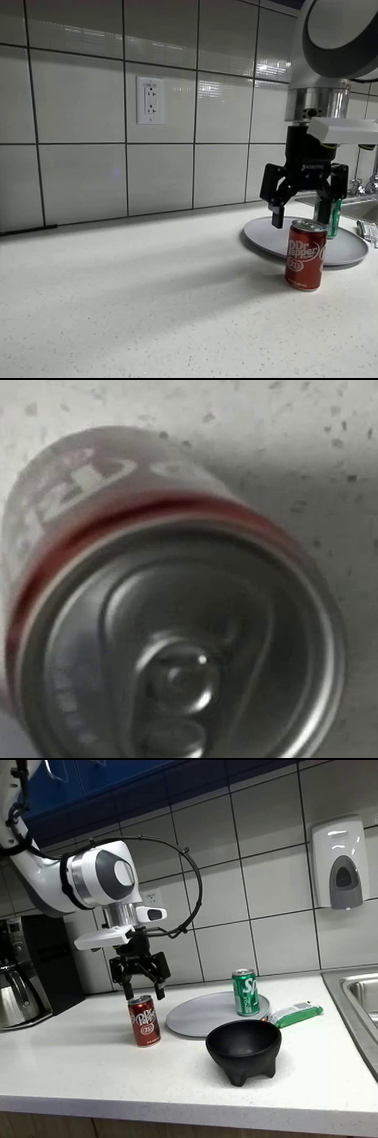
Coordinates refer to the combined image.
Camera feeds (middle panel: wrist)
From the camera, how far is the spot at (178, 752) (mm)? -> 153 millimeters
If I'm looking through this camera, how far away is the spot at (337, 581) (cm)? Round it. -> 26 centimeters
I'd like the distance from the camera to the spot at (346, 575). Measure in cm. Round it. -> 26 centimeters
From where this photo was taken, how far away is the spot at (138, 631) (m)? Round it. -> 0.14 meters
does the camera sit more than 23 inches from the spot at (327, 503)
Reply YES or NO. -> NO
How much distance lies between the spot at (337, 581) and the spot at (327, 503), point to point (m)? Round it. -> 0.02 meters
